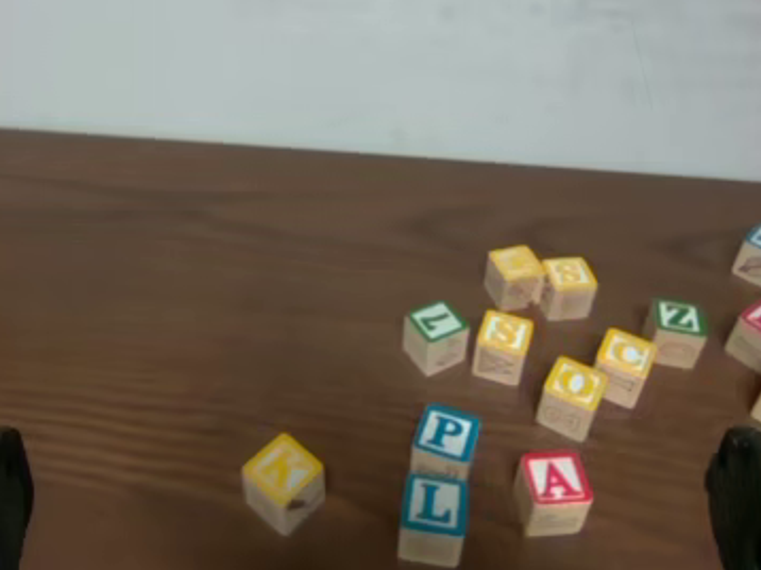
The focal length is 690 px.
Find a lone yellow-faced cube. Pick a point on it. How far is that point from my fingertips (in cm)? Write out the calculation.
Where the fingertips would meet: pixel (357, 468), depth ≈ 9.5 cm
Lone yellow-faced cube: pixel (285, 477), depth ≈ 34.0 cm
Forward = object depth - fingertip depth = 34.0 - 9.5 = 24.5 cm
Right of the fingertips ≈ -3.8 cm
Down from the fingertips ≈ 9.1 cm
Straight-line distance = √(forward² + right² + down²) = √(24.5² + (-3.8)² + 9.1²) = 26.4 cm
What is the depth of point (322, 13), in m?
0.563
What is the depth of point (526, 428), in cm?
39.9
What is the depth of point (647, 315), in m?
0.448
